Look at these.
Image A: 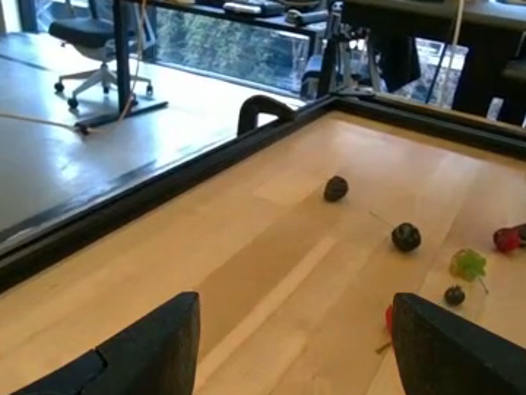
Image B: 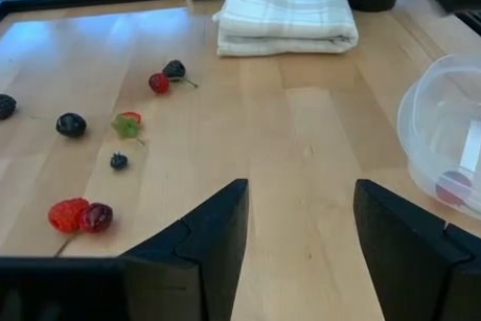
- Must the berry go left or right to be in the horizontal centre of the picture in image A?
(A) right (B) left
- B
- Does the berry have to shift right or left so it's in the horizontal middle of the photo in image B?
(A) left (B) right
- B
